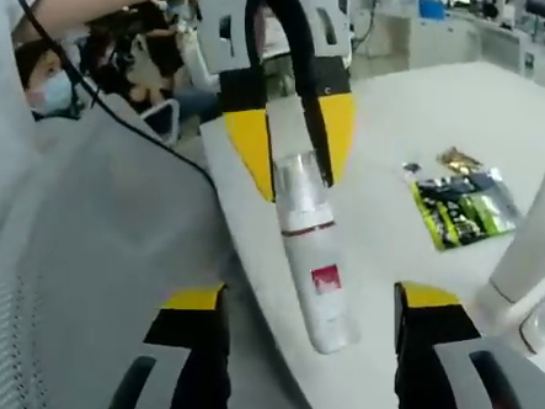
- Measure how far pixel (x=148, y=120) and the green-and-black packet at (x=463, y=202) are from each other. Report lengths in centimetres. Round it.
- 141 centimetres
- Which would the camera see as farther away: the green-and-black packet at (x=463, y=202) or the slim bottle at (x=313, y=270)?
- the green-and-black packet
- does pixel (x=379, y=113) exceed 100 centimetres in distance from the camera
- no
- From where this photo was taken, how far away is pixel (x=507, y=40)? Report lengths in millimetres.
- 964 millimetres
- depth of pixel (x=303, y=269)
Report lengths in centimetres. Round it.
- 14 centimetres
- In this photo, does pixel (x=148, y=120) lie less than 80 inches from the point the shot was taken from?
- yes
